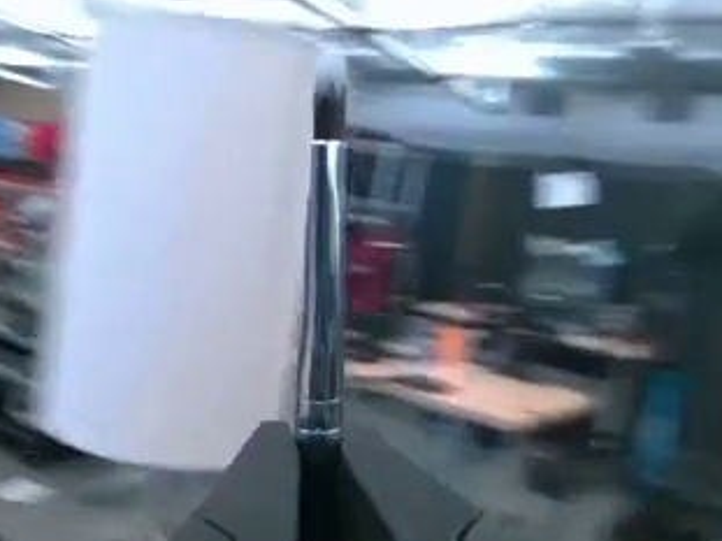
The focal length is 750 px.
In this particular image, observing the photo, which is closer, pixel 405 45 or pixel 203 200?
pixel 203 200

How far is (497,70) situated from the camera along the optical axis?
4274mm

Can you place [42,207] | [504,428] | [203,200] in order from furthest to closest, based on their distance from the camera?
[42,207] > [504,428] > [203,200]

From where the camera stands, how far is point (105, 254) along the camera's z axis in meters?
0.40

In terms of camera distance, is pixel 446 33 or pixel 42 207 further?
pixel 446 33

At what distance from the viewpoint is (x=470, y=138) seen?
4.30 m

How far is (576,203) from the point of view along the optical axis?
4059 mm

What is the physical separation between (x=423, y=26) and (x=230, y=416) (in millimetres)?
4209

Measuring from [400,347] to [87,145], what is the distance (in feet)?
6.79

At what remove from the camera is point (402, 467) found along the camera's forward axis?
3.49 inches

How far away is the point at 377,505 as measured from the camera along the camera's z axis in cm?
7.9

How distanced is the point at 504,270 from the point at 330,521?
412.9 cm

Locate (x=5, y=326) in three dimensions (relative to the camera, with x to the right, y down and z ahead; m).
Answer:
(-1.511, 0.231, 3.013)

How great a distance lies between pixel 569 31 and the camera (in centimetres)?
410.4

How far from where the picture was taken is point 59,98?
443.3 centimetres

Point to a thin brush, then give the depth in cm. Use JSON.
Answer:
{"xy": [316, 256], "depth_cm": 10.4}

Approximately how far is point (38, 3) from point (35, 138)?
5.333 ft

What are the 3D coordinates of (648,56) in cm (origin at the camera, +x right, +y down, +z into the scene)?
(137.2, -102.7, 398.9)
